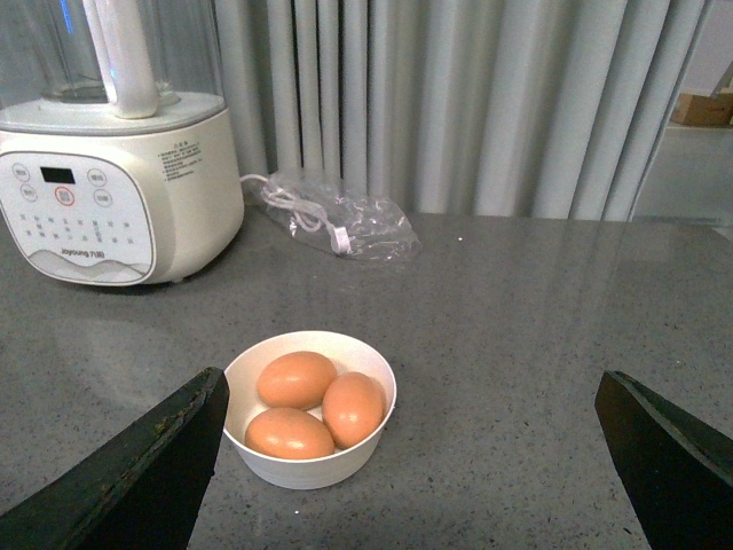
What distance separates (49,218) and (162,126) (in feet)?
0.454

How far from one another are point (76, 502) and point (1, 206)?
47.0cm

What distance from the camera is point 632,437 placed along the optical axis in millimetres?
88

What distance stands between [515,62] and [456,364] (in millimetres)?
421

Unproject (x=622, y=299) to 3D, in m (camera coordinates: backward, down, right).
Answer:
(-0.491, 0.021, 0.276)

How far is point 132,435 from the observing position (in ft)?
0.248

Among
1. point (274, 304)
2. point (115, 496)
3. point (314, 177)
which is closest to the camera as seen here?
point (115, 496)

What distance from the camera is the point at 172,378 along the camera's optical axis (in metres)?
0.374

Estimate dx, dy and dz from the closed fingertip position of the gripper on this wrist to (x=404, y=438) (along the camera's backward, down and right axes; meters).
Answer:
(-0.224, 0.090, 0.019)

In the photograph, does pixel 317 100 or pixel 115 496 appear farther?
pixel 317 100

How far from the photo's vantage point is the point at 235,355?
15.77 inches

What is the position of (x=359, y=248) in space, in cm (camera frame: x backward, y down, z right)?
(-55.3, -3.9, -1.0)

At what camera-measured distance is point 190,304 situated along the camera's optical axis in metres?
0.469

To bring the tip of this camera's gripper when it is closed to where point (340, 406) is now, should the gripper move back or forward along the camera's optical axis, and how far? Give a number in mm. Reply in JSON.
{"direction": "forward", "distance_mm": 195}

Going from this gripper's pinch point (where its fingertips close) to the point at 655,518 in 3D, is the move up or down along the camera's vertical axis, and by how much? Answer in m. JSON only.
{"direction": "down", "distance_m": 0.021}

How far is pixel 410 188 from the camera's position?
0.715 m

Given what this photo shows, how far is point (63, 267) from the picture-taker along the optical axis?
0.450 metres

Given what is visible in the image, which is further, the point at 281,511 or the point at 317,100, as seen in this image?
the point at 317,100

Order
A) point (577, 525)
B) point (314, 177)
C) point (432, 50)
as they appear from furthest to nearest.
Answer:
point (314, 177), point (432, 50), point (577, 525)

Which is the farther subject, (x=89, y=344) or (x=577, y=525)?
(x=89, y=344)

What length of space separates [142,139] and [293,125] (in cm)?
28.3

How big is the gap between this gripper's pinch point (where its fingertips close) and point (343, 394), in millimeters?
209

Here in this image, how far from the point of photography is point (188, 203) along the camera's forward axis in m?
0.449

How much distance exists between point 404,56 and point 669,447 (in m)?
0.616

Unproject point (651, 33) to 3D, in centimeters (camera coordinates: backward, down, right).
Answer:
(-54.2, -29.6, 34.1)

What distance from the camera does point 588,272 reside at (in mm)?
543

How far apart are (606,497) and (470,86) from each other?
0.531m
